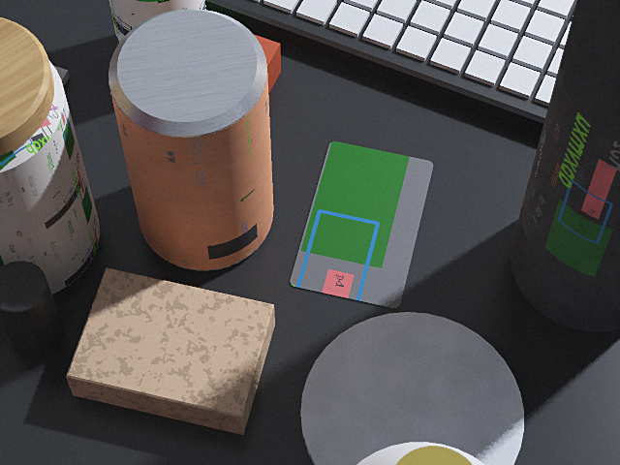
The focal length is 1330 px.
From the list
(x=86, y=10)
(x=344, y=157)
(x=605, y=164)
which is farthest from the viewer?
(x=86, y=10)

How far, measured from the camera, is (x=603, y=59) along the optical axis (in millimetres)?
470

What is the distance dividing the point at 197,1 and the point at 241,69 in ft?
0.373

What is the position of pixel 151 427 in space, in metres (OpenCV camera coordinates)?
(-0.071, 0.088, 0.598)

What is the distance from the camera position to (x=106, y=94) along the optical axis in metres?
0.691

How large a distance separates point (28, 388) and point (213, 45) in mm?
182

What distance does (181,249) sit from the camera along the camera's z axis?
0.618 metres

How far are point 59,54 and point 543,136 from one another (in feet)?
0.926

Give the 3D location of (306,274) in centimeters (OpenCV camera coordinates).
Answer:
(-0.2, 2.0, 63.6)

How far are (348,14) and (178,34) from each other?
6.38 inches

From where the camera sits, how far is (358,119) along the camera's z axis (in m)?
0.683

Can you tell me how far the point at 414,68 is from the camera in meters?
0.682

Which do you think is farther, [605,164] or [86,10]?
[86,10]

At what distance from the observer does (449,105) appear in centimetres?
68.8

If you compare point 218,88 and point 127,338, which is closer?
point 218,88

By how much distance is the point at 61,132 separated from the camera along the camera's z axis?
54.9 centimetres

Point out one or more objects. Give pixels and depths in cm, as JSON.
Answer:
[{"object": "card", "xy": [362, 225], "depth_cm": 65.0}, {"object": "can", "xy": [196, 136], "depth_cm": 53.6}]

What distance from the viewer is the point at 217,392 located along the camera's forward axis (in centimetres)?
58.2
